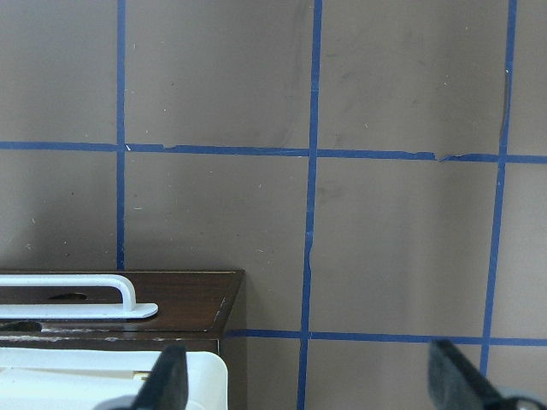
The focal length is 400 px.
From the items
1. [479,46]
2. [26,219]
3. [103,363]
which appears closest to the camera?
[103,363]

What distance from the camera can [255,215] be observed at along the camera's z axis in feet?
1.675

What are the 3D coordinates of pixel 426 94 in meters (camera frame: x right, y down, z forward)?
(0.189, -0.139, 0.492)

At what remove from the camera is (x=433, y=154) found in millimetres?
499

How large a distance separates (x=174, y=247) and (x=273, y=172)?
0.525 feet

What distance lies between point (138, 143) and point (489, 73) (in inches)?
17.58

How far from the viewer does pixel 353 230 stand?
20.08 inches

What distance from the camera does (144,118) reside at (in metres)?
0.501

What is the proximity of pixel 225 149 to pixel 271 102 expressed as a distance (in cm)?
8.2

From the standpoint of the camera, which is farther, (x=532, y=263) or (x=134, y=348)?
(x=532, y=263)

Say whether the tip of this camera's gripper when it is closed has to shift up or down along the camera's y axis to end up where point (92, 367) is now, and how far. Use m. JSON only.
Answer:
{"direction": "down", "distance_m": 0.059}

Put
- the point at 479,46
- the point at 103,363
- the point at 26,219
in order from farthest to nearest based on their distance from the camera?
the point at 26,219 → the point at 479,46 → the point at 103,363

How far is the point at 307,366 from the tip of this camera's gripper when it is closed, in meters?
0.401

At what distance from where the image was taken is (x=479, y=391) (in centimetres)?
11.0

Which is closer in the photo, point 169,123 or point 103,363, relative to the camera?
point 103,363

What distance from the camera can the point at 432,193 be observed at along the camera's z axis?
0.504 m

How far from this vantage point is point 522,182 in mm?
500

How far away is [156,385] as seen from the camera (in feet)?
0.380

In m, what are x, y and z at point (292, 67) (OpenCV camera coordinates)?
(0.022, -0.172, 0.492)

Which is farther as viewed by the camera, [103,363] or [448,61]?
[448,61]

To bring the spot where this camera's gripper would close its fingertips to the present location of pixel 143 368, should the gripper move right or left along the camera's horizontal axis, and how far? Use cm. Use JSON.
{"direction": "left", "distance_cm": 10.7}

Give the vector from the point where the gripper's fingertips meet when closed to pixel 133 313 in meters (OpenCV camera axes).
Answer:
(-0.137, 0.037, 0.190)

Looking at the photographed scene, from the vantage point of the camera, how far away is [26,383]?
0.273 meters

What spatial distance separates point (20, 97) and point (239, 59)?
11.13 inches

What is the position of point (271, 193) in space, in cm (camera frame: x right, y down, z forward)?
(-0.4, -1.7, 50.7)

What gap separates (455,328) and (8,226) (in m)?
0.602

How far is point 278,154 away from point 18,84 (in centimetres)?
34.1
